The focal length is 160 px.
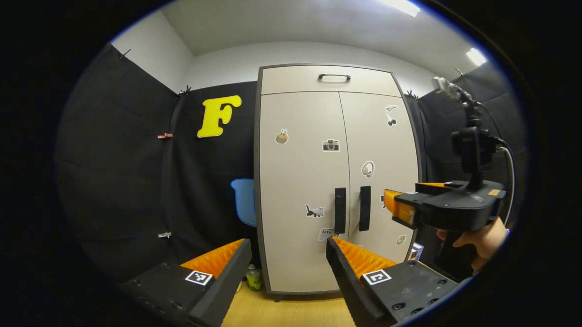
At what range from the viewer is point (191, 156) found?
2.784ft

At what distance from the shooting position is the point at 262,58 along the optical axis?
1.09 m

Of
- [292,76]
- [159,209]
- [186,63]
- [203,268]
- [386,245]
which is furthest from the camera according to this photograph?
[186,63]

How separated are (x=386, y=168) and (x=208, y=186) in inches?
35.93

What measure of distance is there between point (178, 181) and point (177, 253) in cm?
58.6

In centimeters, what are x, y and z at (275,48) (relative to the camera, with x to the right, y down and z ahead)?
(-13.4, -124.3, 111.2)

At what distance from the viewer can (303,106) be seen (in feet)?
1.54

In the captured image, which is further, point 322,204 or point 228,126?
point 228,126

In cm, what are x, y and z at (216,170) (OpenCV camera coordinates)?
(-44.0, 4.7, 86.7)

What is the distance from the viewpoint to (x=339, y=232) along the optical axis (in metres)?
0.39

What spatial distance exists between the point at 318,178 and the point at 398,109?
0.42m

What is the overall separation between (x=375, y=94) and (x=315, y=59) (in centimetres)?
98.6

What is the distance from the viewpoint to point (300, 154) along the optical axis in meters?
0.45

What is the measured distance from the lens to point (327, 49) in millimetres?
1120

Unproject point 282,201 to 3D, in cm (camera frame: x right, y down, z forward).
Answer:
(-2.4, 12.3, 44.0)

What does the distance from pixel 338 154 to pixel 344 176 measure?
0.241 ft

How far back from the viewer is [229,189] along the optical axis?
0.86 m

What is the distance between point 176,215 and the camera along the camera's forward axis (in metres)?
0.77

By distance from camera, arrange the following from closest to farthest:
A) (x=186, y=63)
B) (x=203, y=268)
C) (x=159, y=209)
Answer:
(x=203, y=268) < (x=159, y=209) < (x=186, y=63)

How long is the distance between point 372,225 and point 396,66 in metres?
1.77

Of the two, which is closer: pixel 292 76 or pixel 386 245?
pixel 386 245

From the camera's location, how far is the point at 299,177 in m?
0.44
